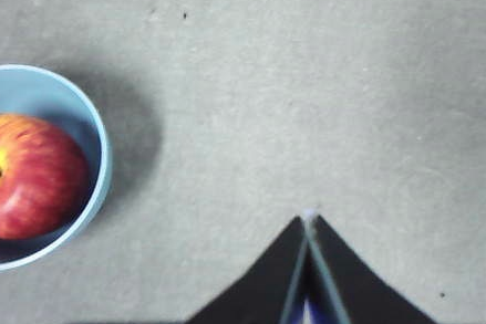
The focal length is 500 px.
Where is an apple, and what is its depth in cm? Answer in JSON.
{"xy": [19, 173], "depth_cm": 27.4}
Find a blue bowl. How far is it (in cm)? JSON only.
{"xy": [29, 90], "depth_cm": 32.2}
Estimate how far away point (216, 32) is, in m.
0.37
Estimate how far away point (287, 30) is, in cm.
37.6
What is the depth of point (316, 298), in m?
0.11
